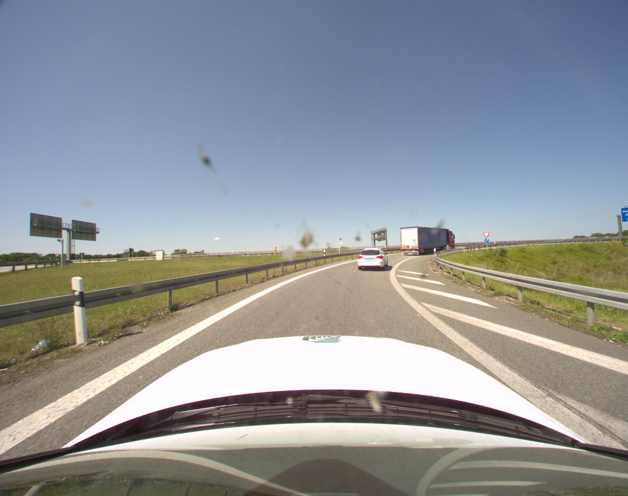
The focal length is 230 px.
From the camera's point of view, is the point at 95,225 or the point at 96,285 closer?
the point at 96,285

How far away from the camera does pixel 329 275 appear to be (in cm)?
1276

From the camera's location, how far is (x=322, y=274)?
530 inches

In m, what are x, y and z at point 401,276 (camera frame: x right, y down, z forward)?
(4.31, 1.54, 12.16)

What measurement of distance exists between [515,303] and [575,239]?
218ft

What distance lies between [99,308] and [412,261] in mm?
22905

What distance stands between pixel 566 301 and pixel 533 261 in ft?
133

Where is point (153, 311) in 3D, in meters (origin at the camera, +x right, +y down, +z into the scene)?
(-4.08, 1.58, 5.81)

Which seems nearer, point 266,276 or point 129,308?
point 129,308

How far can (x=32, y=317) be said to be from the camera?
365 centimetres

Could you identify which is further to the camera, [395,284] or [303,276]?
[303,276]

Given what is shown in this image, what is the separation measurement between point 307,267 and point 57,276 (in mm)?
14593

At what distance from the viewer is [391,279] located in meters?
11.1

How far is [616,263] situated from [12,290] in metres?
68.9

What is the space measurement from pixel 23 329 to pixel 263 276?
8267 millimetres

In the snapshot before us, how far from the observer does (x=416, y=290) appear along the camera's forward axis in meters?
8.41

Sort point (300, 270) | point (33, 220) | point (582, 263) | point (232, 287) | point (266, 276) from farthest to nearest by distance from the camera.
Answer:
point (33, 220) → point (582, 263) → point (300, 270) → point (266, 276) → point (232, 287)

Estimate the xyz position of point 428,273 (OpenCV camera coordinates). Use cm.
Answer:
(643, 153, 1371)

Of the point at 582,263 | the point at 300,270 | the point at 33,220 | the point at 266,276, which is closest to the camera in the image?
the point at 266,276

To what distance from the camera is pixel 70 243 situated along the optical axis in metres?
50.0

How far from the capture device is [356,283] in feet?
33.0

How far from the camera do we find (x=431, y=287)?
29.4 ft

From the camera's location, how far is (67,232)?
1964 inches
